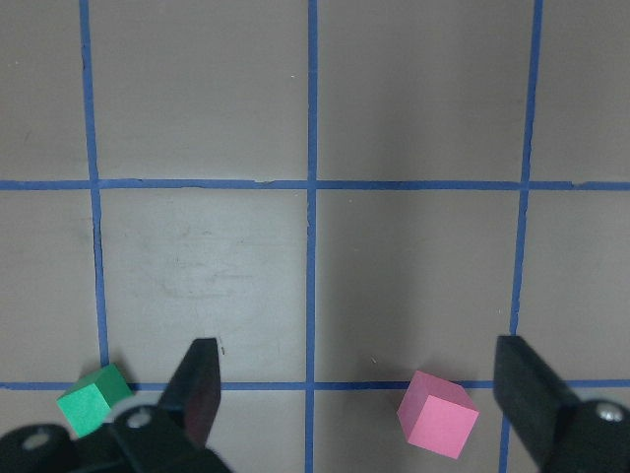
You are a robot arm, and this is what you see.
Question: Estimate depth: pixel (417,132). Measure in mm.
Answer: approx. 502 mm

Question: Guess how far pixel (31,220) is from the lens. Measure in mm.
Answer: approx. 505 mm

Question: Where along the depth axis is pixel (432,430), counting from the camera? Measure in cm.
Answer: approx. 48.9 cm

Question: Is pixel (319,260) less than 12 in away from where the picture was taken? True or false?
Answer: false

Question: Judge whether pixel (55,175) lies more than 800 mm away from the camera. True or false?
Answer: false

